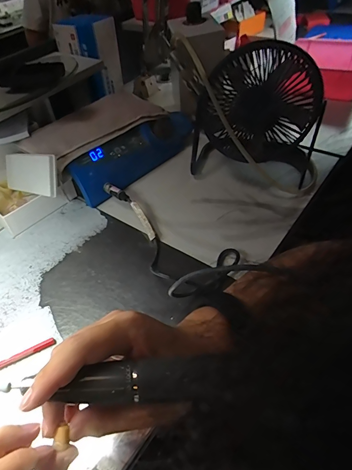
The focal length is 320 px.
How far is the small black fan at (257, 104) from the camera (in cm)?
49.6
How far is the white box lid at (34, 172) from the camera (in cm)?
49.9
